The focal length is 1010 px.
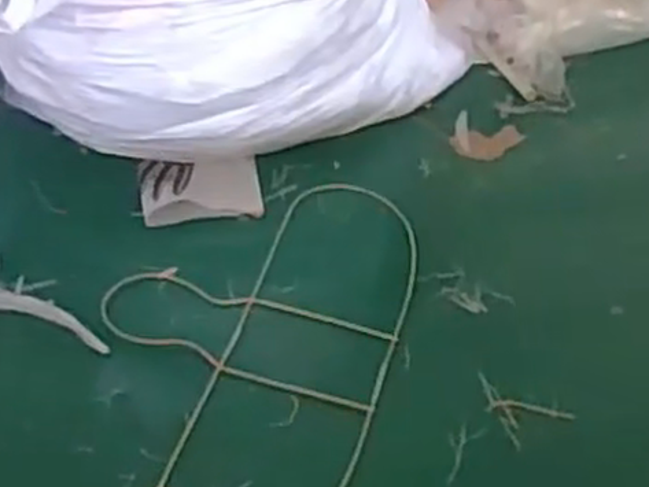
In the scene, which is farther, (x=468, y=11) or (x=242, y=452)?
(x=468, y=11)

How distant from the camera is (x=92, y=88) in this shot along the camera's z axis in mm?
1677

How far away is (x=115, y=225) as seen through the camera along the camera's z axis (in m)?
1.783

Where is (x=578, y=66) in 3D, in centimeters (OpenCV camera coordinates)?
(51.2, -35.8, 204.0)

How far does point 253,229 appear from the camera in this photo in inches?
69.33

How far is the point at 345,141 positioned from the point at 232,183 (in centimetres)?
25.1

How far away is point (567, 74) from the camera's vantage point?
2.015 meters

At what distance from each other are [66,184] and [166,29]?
0.454m

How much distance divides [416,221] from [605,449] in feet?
1.736

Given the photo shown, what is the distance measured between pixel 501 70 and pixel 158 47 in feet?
2.494

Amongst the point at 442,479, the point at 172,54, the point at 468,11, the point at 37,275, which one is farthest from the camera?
the point at 468,11

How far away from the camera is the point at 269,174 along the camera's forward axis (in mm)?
1853

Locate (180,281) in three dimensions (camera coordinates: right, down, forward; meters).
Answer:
(-0.236, 0.062, 1.664)

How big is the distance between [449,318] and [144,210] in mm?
580

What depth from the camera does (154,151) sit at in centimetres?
190.5

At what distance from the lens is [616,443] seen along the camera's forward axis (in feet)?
4.713

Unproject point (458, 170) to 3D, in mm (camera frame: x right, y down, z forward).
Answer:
(249, -136, 1884)

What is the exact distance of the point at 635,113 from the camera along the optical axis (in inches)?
77.28

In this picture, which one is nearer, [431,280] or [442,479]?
[442,479]

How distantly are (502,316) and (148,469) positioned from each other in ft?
1.909

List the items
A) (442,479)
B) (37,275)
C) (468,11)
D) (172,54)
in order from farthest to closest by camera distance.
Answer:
(468,11)
(37,275)
(172,54)
(442,479)

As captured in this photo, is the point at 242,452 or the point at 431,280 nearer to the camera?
the point at 242,452

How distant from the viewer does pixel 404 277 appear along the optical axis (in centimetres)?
167.0
